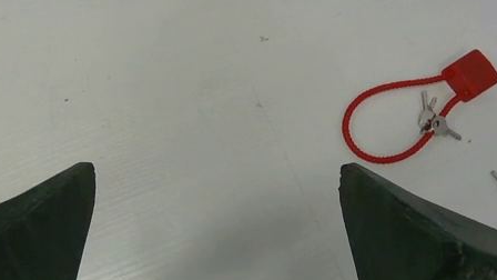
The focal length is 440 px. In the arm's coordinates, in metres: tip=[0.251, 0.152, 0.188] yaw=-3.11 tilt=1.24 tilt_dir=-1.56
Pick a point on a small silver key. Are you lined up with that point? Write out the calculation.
Small silver key: pixel (440, 129)
Where the gripper would land if lowered vertically: (207, 234)
Offset right in the picture ≈ 0.189 m
Offset up in the picture ≈ 0.082 m
Picture right, in the arm's axes = (cos(yaw), sin(yaw)) = (cos(-3.11), sin(-3.11)) = (-1.000, -0.032)
Picture up, in the arm's axes = (-sin(yaw), cos(yaw)) = (0.032, -1.000)
Move = offset right × picture right + offset up × picture up = 0.189 × (-1.000, -0.032) + 0.082 × (0.032, -1.000) = (-0.186, -0.088) m
Target = tip + move = (0.251, 0.152) + (-0.186, -0.088) = (0.065, 0.064) m
Distance to move = √((-0.186)² + (-0.088)²) = 0.206 m
Lined up (within 0.02 m)? 0.206 ≥ 0.02, so no
